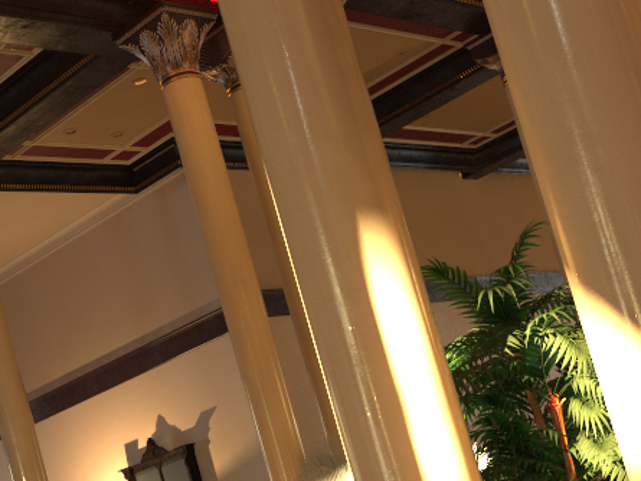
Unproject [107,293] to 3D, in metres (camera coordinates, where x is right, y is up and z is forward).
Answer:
(-2.84, -0.71, 16.79)

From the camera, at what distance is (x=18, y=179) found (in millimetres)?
13987

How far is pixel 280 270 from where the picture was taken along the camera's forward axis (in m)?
11.1

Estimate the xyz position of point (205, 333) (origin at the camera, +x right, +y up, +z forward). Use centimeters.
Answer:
(-141, -116, 1560)

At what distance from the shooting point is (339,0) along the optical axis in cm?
377

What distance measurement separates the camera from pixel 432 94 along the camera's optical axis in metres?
15.2

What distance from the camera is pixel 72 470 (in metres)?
17.3

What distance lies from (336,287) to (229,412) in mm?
12081

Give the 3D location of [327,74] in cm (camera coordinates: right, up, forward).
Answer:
(1, 46, 362)

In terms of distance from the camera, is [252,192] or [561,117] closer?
[561,117]

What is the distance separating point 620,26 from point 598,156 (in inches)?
12.6

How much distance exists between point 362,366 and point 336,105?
742 mm

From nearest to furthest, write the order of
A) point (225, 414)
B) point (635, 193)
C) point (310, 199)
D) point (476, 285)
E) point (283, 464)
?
point (635, 193), point (310, 199), point (476, 285), point (283, 464), point (225, 414)

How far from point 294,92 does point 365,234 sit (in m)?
0.45

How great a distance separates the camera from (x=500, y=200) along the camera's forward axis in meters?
20.1

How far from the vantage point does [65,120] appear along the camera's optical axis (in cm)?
1320

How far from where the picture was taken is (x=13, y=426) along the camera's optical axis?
1235 centimetres

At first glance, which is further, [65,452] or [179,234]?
[65,452]

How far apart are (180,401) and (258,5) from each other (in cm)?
1263

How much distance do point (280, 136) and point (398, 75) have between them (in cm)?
1159

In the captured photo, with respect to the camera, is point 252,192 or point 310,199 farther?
point 252,192

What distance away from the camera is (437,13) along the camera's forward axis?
1273cm

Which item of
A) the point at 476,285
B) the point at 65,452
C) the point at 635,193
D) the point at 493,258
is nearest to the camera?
the point at 635,193
